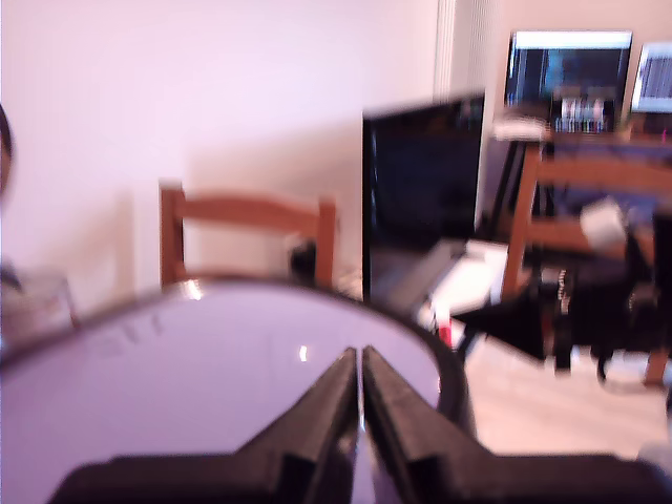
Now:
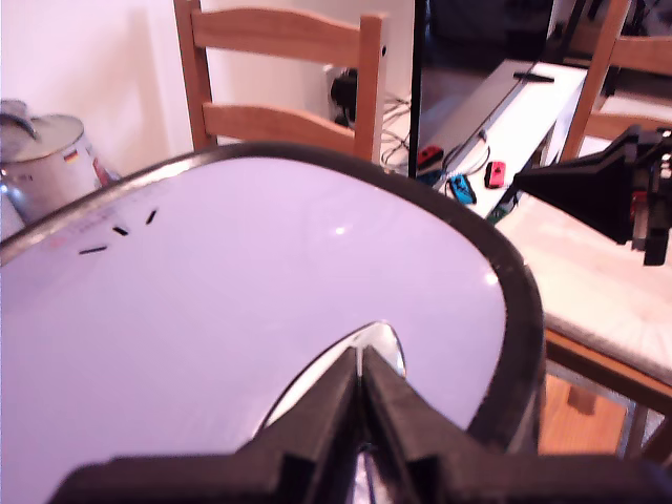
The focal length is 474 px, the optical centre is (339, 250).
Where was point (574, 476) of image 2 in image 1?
on the gripper
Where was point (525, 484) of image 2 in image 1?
on the gripper
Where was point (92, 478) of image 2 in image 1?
on the gripper
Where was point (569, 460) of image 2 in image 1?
on the gripper
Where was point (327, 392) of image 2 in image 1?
on the gripper
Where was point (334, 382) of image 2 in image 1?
on the gripper
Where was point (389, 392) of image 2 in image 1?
on the gripper
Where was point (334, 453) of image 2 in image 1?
on the gripper
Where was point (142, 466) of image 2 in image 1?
on the gripper
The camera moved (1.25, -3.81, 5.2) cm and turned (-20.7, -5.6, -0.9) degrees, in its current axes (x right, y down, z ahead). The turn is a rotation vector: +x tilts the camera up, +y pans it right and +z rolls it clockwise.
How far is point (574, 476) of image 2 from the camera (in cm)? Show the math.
Match in image 1: it moves with the camera, so can't triangulate
Depth ≈ 5.3 cm
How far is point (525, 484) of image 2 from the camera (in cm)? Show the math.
Match in image 1: it moves with the camera, so can't triangulate
Depth ≈ 5.2 cm
